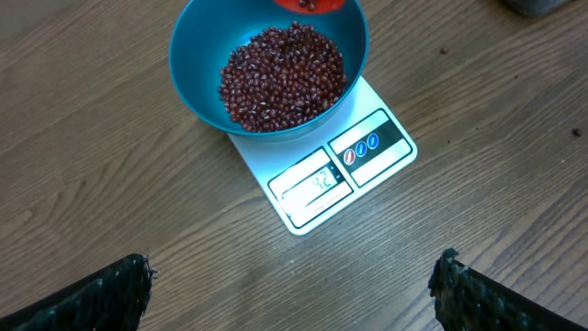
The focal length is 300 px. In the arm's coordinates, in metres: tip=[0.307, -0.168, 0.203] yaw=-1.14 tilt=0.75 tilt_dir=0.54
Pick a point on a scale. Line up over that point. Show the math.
Scale: pixel (315, 170)
Going straight down, the gripper lands at: (314, 261)
Offset right in the picture ≈ 0.003 m
Offset up in the picture ≈ 0.088 m
Picture right, in the arm's axes = (cos(yaw), sin(yaw)) = (cos(-1.14), sin(-1.14)) = (0.418, -0.909)
Picture up, in the arm's axes = (-sin(yaw), cos(yaw)) = (0.909, 0.418)
Move = offset right × picture right + offset up × picture up = 0.003 × (0.418, -0.909) + 0.088 × (0.909, 0.418) = (0.081, 0.034) m
New position = tip + move = (0.307, -0.168) + (0.081, 0.034) = (0.388, -0.134) m
Distance to move = √(0.081² + 0.034²) = 0.088 m
Already lined up (within 0.02 m)? 0.088 ≥ 0.02, so no
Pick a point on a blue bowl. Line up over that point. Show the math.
Blue bowl: pixel (217, 24)
Going straight down, the gripper lands at: (314, 261)
Offset right in the picture ≈ -0.091 m
Offset up in the picture ≈ 0.223 m
Picture right, in the arm's axes = (cos(yaw), sin(yaw)) = (cos(-1.14), sin(-1.14)) = (0.418, -0.909)
Picture up, in the arm's axes = (-sin(yaw), cos(yaw)) = (0.909, 0.418)
Move = offset right × picture right + offset up × picture up = -0.091 × (0.418, -0.909) + 0.223 × (0.909, 0.418) = (0.165, 0.176) m
New position = tip + move = (0.307, -0.168) + (0.165, 0.176) = (0.472, 0.008) m
Distance to move = √(0.165² + 0.176²) = 0.241 m
Already lined up (within 0.02 m)? 0.241 ≥ 0.02, so no
